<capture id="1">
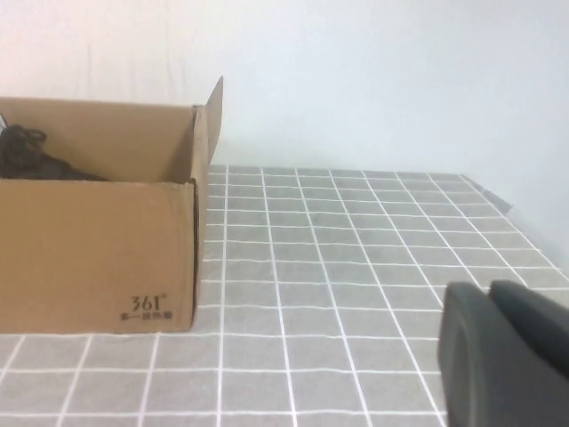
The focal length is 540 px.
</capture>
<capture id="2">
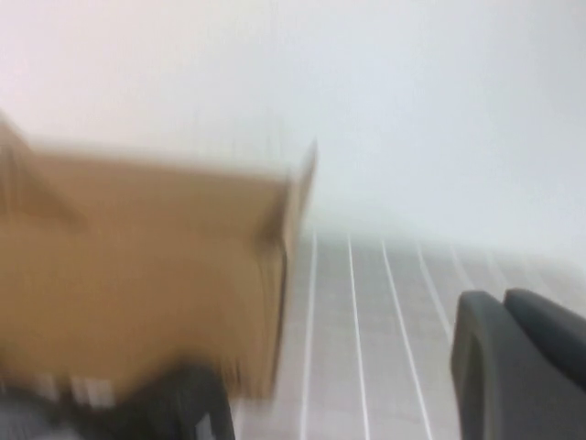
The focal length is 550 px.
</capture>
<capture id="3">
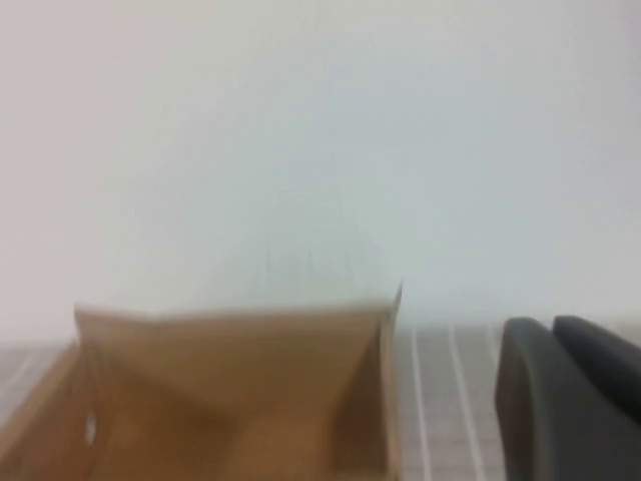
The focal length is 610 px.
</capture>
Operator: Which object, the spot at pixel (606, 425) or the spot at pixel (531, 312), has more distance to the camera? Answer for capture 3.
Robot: The spot at pixel (531, 312).
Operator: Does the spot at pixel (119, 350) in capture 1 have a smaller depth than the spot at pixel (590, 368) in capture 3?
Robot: No.
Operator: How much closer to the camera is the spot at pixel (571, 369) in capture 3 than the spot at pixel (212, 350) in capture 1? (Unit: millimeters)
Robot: 216 millimeters.
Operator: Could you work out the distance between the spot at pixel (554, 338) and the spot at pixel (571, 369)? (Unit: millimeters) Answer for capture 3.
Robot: 19 millimeters.
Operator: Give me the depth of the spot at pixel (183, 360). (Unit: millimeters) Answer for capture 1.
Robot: 290 millimeters.
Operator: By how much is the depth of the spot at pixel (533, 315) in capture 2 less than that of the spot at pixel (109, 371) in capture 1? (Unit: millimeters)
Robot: 185 millimeters.
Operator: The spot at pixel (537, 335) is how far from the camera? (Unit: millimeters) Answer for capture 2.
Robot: 85 millimeters.
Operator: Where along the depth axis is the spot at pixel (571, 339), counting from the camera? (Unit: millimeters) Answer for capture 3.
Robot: 99 millimeters.
